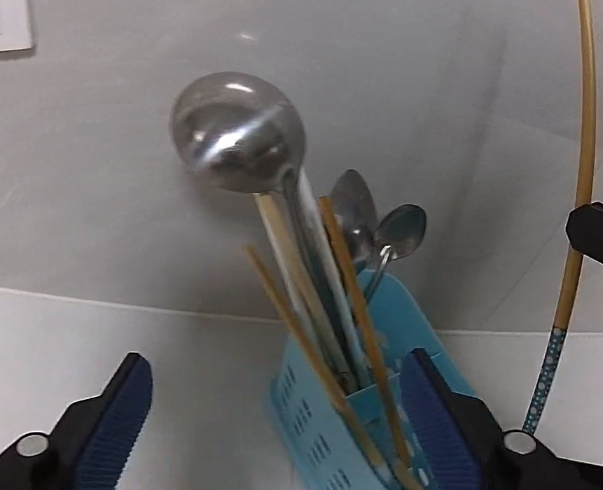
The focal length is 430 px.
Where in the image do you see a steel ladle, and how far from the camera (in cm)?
(240,142), 17.9 cm

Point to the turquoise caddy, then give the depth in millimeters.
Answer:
(335, 453), 226 millimeters

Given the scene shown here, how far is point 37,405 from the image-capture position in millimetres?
283

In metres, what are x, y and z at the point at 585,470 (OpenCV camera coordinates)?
(0.060, 0.046, 0.066)

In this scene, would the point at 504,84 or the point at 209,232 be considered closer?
the point at 504,84

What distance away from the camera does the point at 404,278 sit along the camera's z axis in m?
0.35

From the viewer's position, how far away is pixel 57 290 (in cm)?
34.7

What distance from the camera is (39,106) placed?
0.22 meters

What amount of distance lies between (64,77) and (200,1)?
0.299 feet

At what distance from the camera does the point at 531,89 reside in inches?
8.81

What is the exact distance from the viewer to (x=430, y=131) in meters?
0.25

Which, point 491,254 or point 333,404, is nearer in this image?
point 333,404

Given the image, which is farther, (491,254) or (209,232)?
(491,254)

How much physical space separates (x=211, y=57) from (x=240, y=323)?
24.0cm

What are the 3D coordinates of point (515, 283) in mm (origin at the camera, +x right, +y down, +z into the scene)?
(199, 35, 364)

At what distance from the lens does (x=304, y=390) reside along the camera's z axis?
24.8 centimetres

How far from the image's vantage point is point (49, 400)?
0.29 meters

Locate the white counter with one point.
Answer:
(174, 355)

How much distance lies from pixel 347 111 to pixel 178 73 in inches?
3.81

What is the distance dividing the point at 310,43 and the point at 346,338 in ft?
0.55
